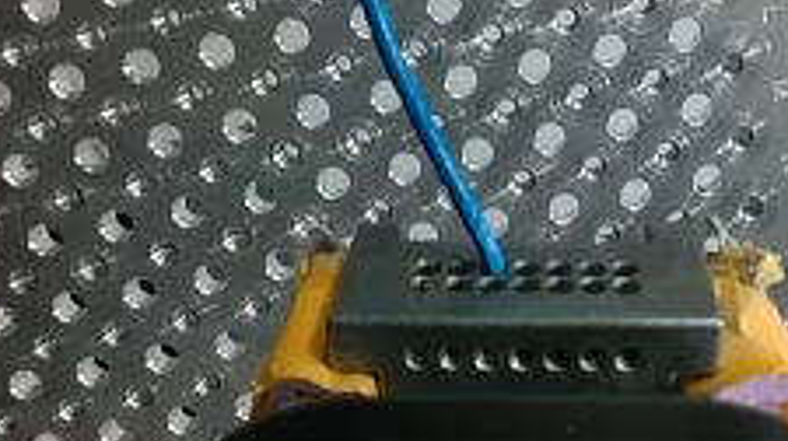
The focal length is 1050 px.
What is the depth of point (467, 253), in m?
0.12
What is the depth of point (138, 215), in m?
0.29
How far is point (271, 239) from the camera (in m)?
0.30
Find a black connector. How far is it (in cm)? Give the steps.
Pixel: (520, 327)
Opposite edges: (331, 309), (723, 328)
Apparent span = √((723 − 331)² + (328 − 309)²) = 392 px
Actual span ≈ 4.1 cm
Depth = focal length × actual span / apparent span = 1050 × 4.1 / 392 = 11.0 cm
